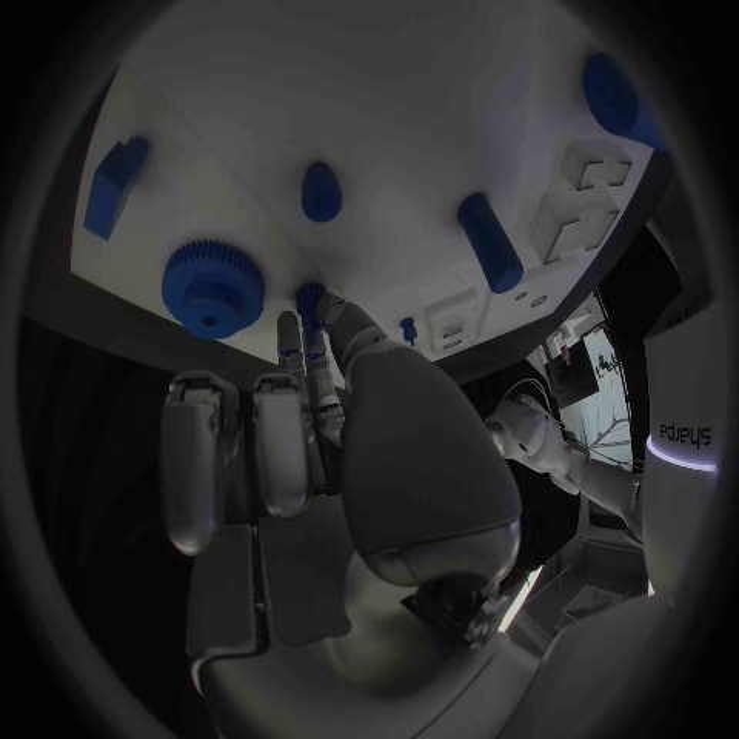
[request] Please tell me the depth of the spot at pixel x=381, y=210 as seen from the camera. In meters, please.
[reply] That's 0.080 m.
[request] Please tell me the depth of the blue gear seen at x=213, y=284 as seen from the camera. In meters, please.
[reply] That's 0.084 m.
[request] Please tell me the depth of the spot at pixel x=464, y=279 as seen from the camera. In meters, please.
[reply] That's 0.154 m.
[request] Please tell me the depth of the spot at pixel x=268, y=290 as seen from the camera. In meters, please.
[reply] That's 0.119 m.
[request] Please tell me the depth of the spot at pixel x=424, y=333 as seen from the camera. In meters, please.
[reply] That's 0.229 m.
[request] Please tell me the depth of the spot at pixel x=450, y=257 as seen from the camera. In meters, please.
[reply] That's 0.111 m.
